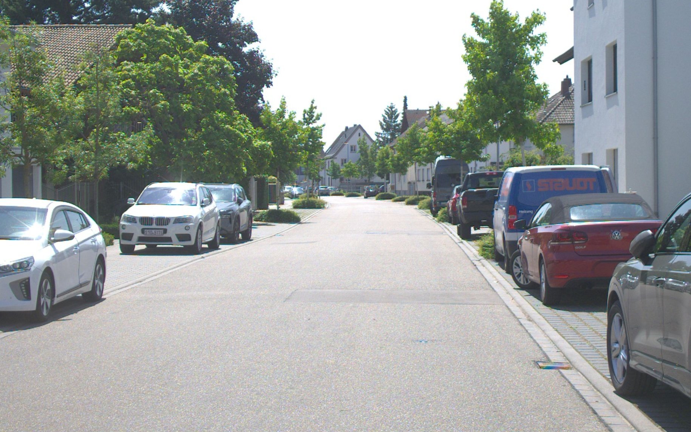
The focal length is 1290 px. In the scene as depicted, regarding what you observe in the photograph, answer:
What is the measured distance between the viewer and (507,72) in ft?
90.2

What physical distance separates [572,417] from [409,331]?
5283 millimetres

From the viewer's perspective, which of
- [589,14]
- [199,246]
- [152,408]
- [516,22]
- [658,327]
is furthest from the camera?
[589,14]

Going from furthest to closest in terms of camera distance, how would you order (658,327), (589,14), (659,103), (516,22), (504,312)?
1. (589,14)
2. (659,103)
3. (516,22)
4. (504,312)
5. (658,327)

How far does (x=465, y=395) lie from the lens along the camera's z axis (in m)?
9.98

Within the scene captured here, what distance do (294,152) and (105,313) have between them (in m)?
41.4

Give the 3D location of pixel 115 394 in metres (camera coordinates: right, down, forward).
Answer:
(-1.78, 1.38, 10.05)

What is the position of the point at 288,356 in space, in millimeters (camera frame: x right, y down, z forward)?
(-534, 1302, 12094)

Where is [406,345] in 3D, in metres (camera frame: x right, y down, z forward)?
(0.62, 1.30, 13.06)

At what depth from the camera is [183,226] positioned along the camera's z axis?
97.6ft

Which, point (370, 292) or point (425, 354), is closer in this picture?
point (425, 354)

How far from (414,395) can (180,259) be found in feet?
59.9

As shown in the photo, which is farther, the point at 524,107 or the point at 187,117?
the point at 187,117

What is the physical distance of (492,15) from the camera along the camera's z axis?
92.7 ft

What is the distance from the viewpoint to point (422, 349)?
12.9m

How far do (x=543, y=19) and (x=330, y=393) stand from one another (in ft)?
64.7

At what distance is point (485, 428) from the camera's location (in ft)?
28.3

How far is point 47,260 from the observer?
15.5 m

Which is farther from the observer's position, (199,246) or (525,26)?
(199,246)

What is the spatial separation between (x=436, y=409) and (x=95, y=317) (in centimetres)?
798

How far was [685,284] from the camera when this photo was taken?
810 cm

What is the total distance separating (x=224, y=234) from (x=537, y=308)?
16505 millimetres

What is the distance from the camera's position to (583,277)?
16.2m
